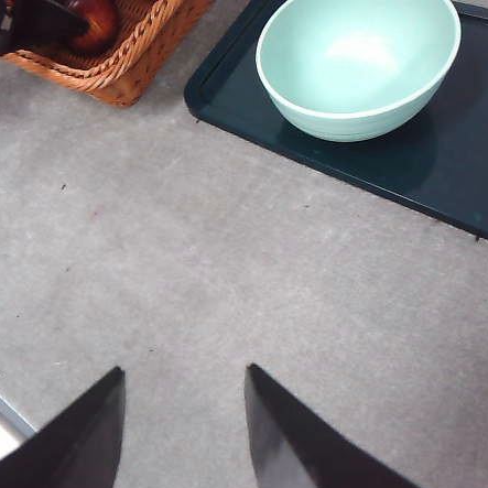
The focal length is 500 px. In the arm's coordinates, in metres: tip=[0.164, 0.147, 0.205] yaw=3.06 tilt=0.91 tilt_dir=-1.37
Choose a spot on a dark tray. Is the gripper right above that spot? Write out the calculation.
Dark tray: pixel (452, 165)
Where the gripper would land: (291, 465)
Gap right in the picture ≈ 0.118 m
Gap up in the picture ≈ 0.173 m
Picture right, in the arm's axes = (cos(yaw), sin(yaw)) = (cos(3.06), sin(3.06)) = (-0.997, 0.082)
Picture up, in the arm's axes = (-sin(yaw), cos(yaw)) = (-0.082, -0.997)
Move = gap right × picture right + gap up × picture up = 0.118 × (-0.997, 0.082) + 0.173 × (-0.082, -0.997) = (-0.132, -0.163) m
New position = tip + move = (0.164, 0.147) + (-0.132, -0.163) = (0.032, -0.016) m
Distance to move = √((-0.132)² + (-0.163)²) = 0.210 m
Lined up (within 0.02 m)? 0.210 ≥ 0.02, so no
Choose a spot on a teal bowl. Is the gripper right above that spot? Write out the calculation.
Teal bowl: pixel (348, 68)
Where the gripper would land: (291, 465)
Gap right in the picture ≈ 0.069 m
Gap up in the picture ≈ 0.270 m
Picture right, in the arm's axes = (cos(yaw), sin(yaw)) = (cos(3.06), sin(3.06)) = (-0.997, 0.082)
Picture up, in the arm's axes = (-sin(yaw), cos(yaw)) = (-0.082, -0.997)
Move = gap right × picture right + gap up × picture up = 0.069 × (-0.997, 0.082) + 0.270 × (-0.082, -0.997) = (-0.091, -0.264) m
New position = tip + move = (0.164, 0.147) + (-0.091, -0.264) = (0.073, -0.117) m
Distance to move = √((-0.091)² + (-0.264)²) = 0.279 m
Lined up (within 0.02 m)? 0.279 ≥ 0.02, so no
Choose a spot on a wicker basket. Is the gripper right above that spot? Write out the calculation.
Wicker basket: pixel (116, 77)
Where the gripper would land: (291, 465)
Gap right in the picture ≈ -0.091 m
Gap up in the picture ≈ 0.255 m
Picture right, in the arm's axes = (cos(yaw), sin(yaw)) = (cos(3.06), sin(3.06)) = (-0.997, 0.082)
Picture up, in the arm's axes = (-sin(yaw), cos(yaw)) = (-0.082, -0.997)
Move = gap right × picture right + gap up × picture up = -0.091 × (-0.997, 0.082) + 0.255 × (-0.082, -0.997) = (0.070, -0.262) m
New position = tip + move = (0.164, 0.147) + (0.070, -0.262) = (0.234, -0.115) m
Distance to move = √(0.070² + (-0.262)²) = 0.271 m
Lined up (within 0.02 m)? 0.271 ≥ 0.02, so no
